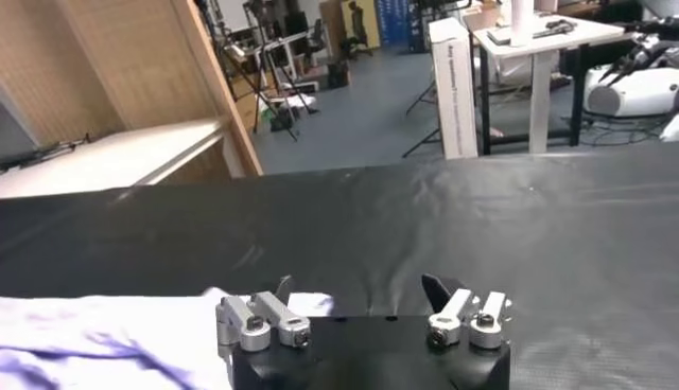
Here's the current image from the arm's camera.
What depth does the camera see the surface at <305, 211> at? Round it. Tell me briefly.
The z-distance from the camera to the surface at <305, 211> is 55 cm.

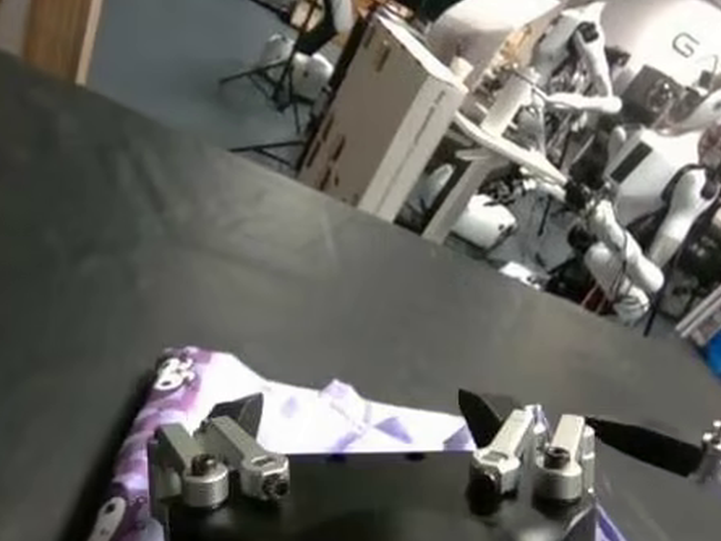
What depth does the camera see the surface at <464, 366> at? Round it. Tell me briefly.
The z-distance from the camera to the surface at <464, 366> is 49 cm.

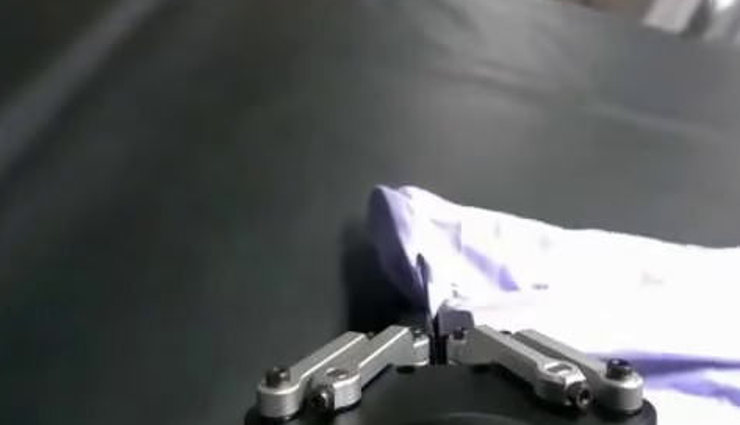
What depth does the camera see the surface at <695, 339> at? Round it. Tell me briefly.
The z-distance from the camera to the surface at <695, 339> is 24 cm.

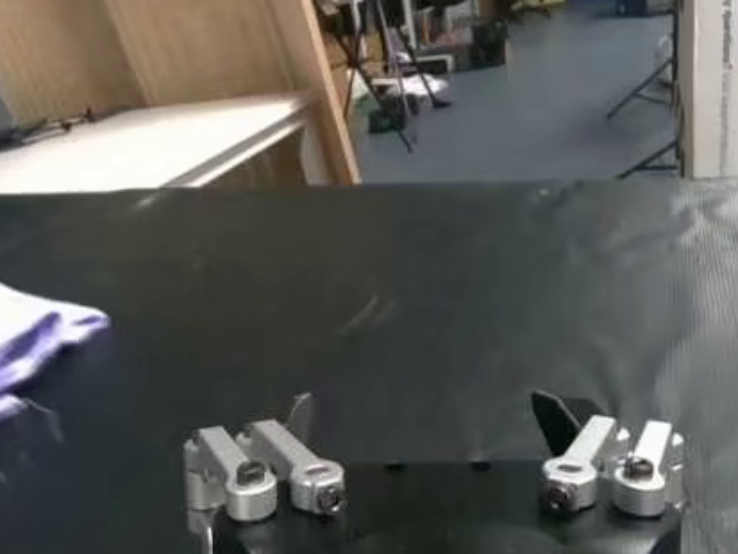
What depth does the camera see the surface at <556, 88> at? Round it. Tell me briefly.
The z-distance from the camera to the surface at <556, 88> is 391 cm.

